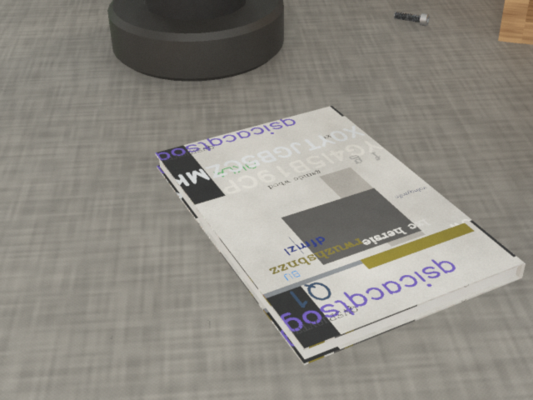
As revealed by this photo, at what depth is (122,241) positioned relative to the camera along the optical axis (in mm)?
401

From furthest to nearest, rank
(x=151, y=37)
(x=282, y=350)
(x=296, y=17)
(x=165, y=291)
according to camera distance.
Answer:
(x=296, y=17), (x=151, y=37), (x=165, y=291), (x=282, y=350)

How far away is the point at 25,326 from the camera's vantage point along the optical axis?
352mm

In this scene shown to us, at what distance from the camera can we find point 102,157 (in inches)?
18.32

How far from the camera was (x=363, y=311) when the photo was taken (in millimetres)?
343

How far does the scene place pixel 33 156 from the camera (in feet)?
1.535

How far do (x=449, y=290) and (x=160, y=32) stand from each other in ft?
0.906

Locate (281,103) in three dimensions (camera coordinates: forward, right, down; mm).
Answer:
(517, 9, -63)

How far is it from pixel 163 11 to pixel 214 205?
19.5 cm

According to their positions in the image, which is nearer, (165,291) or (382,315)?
(382,315)

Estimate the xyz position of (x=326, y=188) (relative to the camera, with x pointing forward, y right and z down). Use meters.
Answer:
(0.419, 0.031, -0.006)

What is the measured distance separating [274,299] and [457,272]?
0.086 metres

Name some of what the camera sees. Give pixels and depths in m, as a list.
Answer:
- bolt (413, 17): 0.617 m

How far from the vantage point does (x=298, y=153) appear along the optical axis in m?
0.448

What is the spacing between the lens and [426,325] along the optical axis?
0.349m

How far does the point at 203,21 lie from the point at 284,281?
0.809 ft

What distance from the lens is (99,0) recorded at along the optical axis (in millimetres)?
669

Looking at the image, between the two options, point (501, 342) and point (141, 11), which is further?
point (141, 11)
